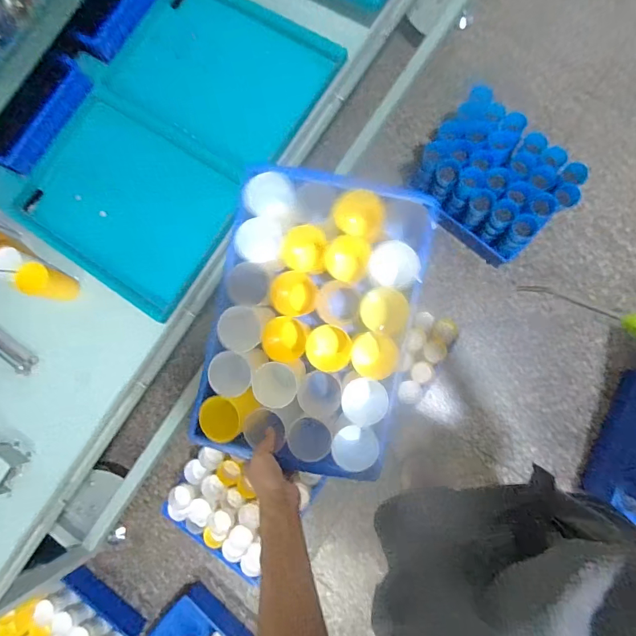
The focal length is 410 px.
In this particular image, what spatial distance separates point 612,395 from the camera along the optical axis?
1.193m

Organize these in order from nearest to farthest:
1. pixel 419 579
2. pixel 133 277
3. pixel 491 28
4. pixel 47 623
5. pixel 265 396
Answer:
1. pixel 265 396
2. pixel 419 579
3. pixel 133 277
4. pixel 47 623
5. pixel 491 28

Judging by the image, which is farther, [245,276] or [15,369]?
[15,369]

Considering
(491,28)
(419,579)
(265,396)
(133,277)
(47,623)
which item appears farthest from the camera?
(491,28)

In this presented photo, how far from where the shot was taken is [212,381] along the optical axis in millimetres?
560

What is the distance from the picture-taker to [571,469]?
45.70 inches

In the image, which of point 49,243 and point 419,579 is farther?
point 49,243

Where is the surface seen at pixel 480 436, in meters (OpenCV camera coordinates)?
(0.488, 0.356, 1.234)

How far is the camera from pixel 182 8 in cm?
82.6

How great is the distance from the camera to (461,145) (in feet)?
3.527

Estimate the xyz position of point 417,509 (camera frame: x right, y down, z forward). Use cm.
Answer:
(16.5, 31.9, 68.1)

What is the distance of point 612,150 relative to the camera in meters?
1.272

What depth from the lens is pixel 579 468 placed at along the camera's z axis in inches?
45.86

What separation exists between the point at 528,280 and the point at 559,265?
11.1 cm

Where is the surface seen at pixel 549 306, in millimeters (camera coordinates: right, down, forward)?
(701, -35, 1242)

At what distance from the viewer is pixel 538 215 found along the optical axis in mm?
1053

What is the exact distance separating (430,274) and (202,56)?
832 millimetres

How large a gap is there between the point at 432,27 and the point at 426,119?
0.252m

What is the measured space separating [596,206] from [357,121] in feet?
2.595

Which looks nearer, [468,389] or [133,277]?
[133,277]

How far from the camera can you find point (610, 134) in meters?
1.274

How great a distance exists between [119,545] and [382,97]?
1.620 metres

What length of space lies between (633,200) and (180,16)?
1.330m
